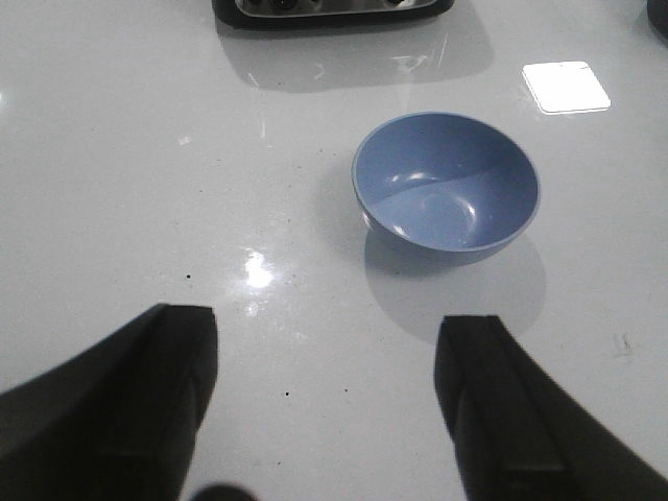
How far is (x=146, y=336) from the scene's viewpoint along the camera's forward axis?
0.099m

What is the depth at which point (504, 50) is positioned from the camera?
54.9 centimetres

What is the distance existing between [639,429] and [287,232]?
0.887ft

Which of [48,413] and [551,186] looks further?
[551,186]

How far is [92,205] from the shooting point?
42.2 centimetres

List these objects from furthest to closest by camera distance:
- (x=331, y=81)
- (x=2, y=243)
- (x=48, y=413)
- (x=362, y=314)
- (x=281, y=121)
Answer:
1. (x=331, y=81)
2. (x=281, y=121)
3. (x=2, y=243)
4. (x=362, y=314)
5. (x=48, y=413)

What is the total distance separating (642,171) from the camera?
445 millimetres

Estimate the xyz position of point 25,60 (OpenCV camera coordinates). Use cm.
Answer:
(-32.2, -17.4, 53.8)

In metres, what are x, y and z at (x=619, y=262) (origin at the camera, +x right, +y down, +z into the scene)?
(0.215, 0.027, 0.390)

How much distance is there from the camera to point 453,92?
0.509 metres

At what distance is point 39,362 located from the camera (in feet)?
1.123

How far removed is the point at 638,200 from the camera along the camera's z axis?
426mm

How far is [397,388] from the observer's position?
0.332 meters

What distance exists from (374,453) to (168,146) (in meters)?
0.311

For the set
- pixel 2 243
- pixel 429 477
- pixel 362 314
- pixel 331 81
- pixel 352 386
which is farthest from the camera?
pixel 331 81

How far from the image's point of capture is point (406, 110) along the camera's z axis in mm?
493

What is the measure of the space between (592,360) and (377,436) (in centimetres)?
15.4

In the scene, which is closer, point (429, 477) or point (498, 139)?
point (429, 477)

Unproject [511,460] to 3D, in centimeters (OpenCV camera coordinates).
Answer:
(2.5, 3.3, 7.3)

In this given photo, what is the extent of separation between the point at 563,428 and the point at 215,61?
527mm

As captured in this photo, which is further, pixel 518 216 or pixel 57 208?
pixel 57 208

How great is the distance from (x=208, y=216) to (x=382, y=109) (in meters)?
0.199

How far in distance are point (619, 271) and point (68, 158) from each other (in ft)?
1.513
